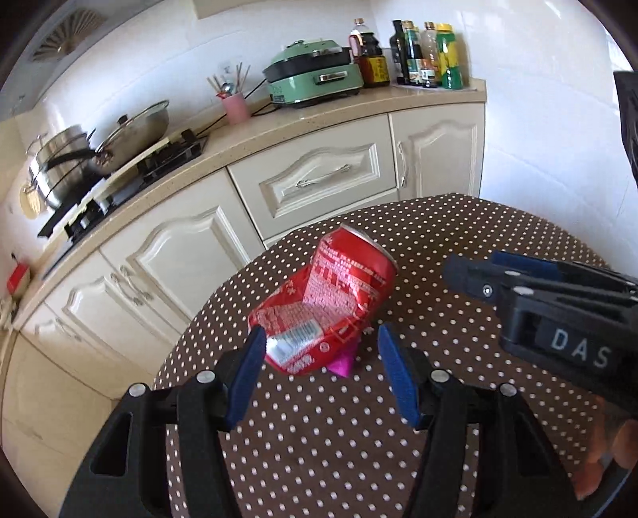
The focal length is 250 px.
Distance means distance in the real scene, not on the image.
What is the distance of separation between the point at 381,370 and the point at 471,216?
0.693ft

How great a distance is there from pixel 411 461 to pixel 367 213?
26.9 cm

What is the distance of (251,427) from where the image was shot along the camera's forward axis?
15.4cm

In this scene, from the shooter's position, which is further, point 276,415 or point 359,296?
point 276,415

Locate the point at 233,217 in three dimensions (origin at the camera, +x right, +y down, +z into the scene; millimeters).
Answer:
(-210, -118, 552)

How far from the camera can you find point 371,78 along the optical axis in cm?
65.6

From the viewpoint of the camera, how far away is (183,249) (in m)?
0.552

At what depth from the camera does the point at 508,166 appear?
23.90 inches

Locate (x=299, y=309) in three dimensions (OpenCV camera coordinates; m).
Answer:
(-0.015, 0.029, 0.164)

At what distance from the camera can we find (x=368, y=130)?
20.64 inches

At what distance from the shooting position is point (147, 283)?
0.562 metres

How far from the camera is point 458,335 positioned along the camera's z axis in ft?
0.547

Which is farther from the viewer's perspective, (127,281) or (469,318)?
(127,281)

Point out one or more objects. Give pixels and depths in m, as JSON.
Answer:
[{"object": "small pink scrap", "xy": [342, 364], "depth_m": 0.164}, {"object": "stove", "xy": [147, 167], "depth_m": 0.626}, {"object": "pink utensil cup", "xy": [236, 108], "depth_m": 0.702}, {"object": "round brown polka-dot table", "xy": [398, 446], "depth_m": 0.125}, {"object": "crushed red soda can", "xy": [331, 302], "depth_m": 0.152}, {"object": "green cooker", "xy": [314, 80], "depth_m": 0.506}]

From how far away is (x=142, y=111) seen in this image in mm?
460

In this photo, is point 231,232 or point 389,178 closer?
point 231,232

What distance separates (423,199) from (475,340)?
0.201 metres

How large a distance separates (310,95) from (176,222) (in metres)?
0.475
